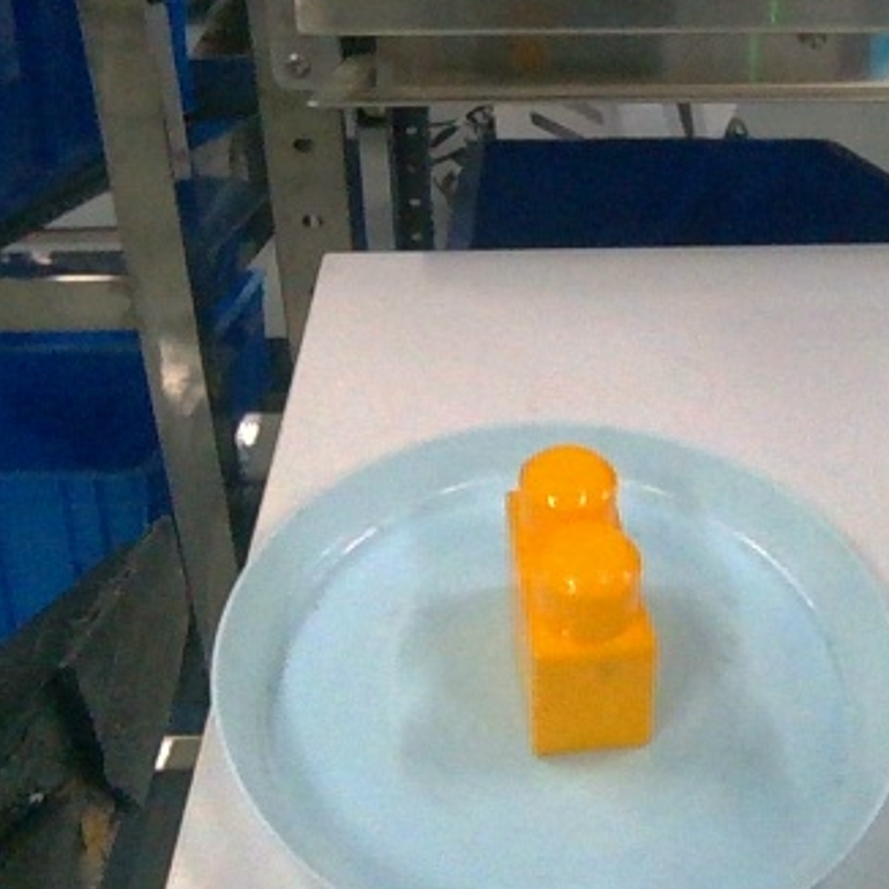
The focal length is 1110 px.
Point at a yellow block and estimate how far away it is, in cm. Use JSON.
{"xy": [579, 609], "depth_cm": 25.4}
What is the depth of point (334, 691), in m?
0.293
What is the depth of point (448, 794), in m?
0.266
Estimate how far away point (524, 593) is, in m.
0.274
